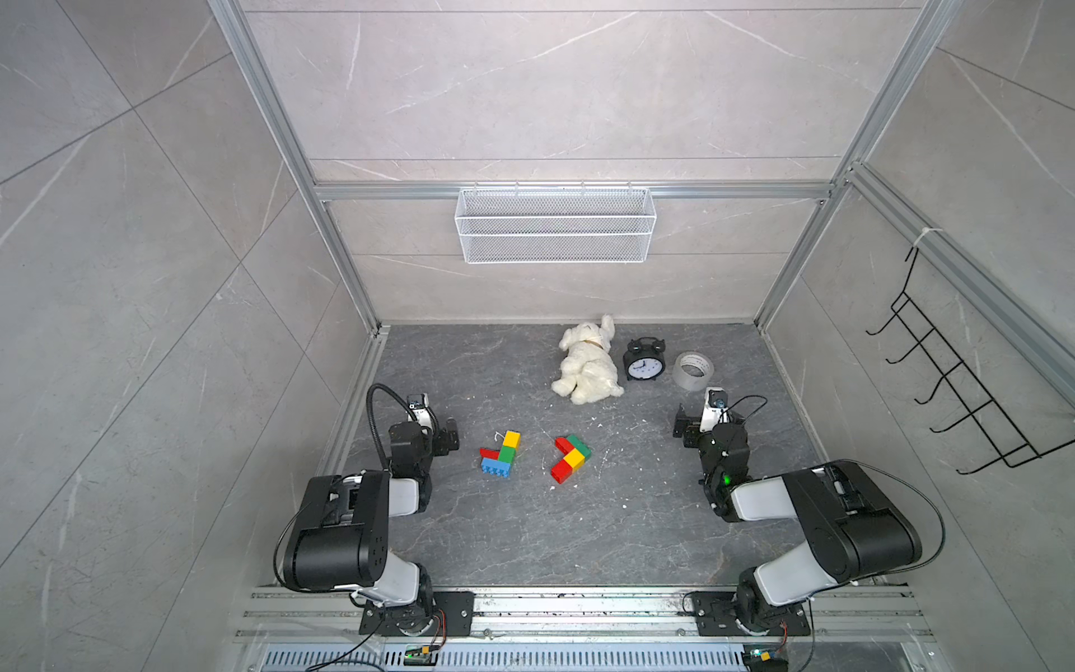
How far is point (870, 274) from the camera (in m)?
0.865
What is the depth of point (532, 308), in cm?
123.3
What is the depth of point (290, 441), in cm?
89.3
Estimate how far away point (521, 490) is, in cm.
90.6
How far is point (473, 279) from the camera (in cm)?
115.8
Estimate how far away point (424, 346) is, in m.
1.186
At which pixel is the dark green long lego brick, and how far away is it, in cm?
(577, 444), 94.7 cm
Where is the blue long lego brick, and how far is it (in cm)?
(491, 466), 91.5 cm
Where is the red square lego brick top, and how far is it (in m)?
(562, 470), 0.913 m
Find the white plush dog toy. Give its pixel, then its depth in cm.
(588, 376), 98.8 cm
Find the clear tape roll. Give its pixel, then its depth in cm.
(692, 371), 111.3 cm
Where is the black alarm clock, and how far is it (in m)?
(644, 358), 1.037 m
